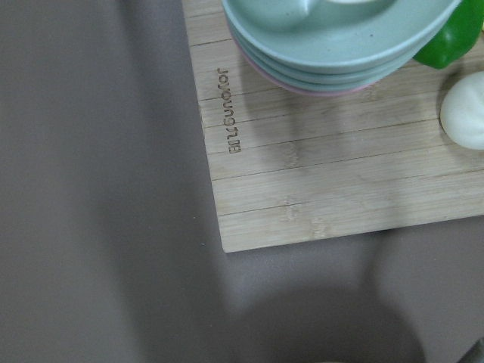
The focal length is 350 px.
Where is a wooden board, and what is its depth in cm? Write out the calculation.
Location: (361, 162)
Edge pixels: (202, 126), (445, 93)
Size in pixels = √((445 - 202)² + (126 - 93)²) = 245 px
Actual size ≈ 20.2 cm
Distance from the camera = focal length · actual size / size in pixels = 350 · 20.2 / 245 = 28.9 cm
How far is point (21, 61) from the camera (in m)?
0.31
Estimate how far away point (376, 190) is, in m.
0.29
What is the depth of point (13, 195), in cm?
32.0
